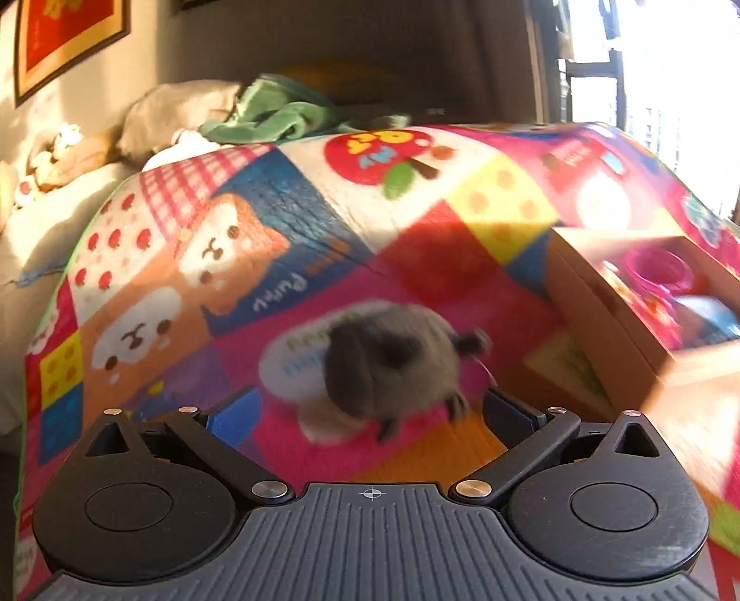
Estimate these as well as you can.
The camera is separated from the colourful play mat at column 287, row 277 by 381 millimetres.
The camera is separated from the grey plush toy at column 388, row 364 by 182 millimetres.
Comparing the surface at column 153, row 261 and the surface at column 624, row 120, the smaller distance from the camera belongs to the surface at column 153, row 261.
The distance of the colourful play mat at column 287, row 277 from the grey plush toy at column 388, row 364 is about 233 millimetres.
The range from the camera to the surface at column 272, row 367 is 273 millimetres.
Going straight from the surface at column 153, row 261 to the surface at column 581, row 211 covers 551 millimetres.
Going straight from the surface at column 624, row 120 to the surface at column 272, row 367 covers 2898 millimetres.
When the surface at column 187, row 446 and the surface at column 544, row 232 are compared by distance to the camera, the closer is the surface at column 187, row 446.
